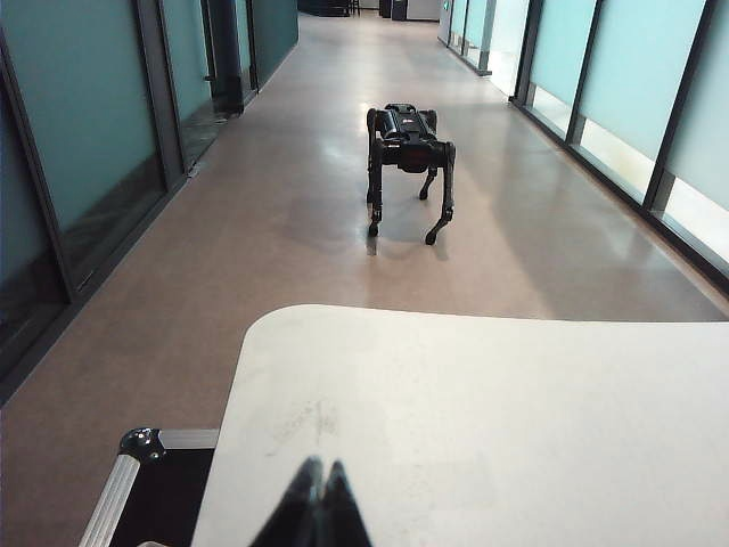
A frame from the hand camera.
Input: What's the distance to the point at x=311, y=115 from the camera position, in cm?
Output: ~400.5 cm
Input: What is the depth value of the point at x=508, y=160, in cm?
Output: ~324.7 cm
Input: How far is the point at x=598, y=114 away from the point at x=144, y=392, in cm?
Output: ~284.1 cm
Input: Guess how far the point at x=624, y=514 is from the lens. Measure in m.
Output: ~0.268 m
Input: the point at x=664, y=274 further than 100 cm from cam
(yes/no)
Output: Yes
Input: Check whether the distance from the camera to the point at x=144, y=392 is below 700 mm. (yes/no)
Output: No
